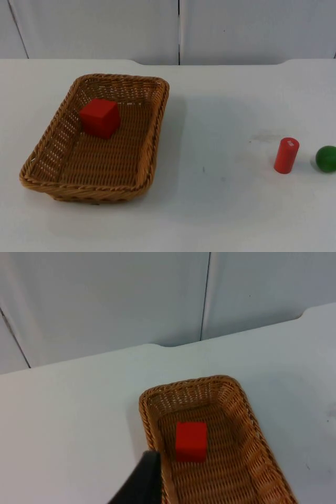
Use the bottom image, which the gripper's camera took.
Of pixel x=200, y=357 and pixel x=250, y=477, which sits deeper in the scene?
Pixel x=200, y=357.
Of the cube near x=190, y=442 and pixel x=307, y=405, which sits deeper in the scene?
Pixel x=307, y=405.
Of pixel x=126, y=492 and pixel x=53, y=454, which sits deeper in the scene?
Pixel x=53, y=454.
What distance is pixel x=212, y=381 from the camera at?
Approx. 594 mm.
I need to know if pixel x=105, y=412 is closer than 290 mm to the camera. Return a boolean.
False
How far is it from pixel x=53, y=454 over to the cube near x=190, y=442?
Approx. 246 mm.
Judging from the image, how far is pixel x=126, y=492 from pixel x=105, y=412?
Approx. 519 mm.
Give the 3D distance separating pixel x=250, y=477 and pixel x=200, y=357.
Approx. 291 mm.
